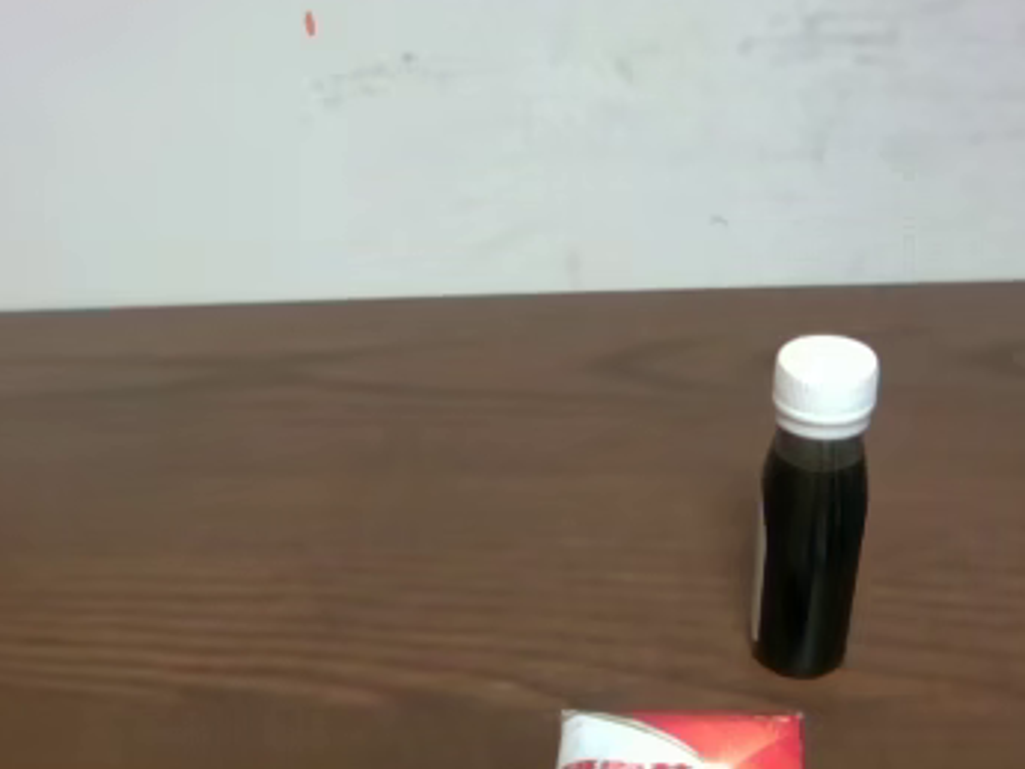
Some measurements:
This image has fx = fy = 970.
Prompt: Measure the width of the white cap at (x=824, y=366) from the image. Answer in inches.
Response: Just about 1.1 in.

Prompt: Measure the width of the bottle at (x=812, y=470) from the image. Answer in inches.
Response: Just about 1.2 in.

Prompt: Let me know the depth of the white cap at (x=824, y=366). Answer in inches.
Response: Around 10.8 in.

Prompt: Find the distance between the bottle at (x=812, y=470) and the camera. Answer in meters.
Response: Roughly 0.288 m.

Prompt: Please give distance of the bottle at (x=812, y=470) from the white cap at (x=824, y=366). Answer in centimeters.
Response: Somewhere around 3.3 cm.

